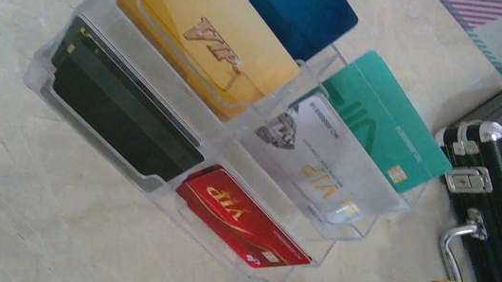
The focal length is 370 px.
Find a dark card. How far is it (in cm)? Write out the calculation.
Pixel: (124, 114)
Endpoints: (59, 45), (178, 175)
Size in the image = √((178 - 59)² + (175 - 45)²) = 176 px
True size ≈ 9.1 cm
Depth = focal length · true size / size in the image = 370 · 9.1 / 176 = 19.1 cm
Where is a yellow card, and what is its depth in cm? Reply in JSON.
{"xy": [209, 33], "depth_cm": 18.3}
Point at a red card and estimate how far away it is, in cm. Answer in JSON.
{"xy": [237, 219], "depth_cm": 23.0}
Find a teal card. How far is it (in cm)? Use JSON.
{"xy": [388, 123], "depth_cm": 20.5}
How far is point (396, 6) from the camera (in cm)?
38.3
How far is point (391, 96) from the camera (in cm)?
19.7
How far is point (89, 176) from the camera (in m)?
0.22
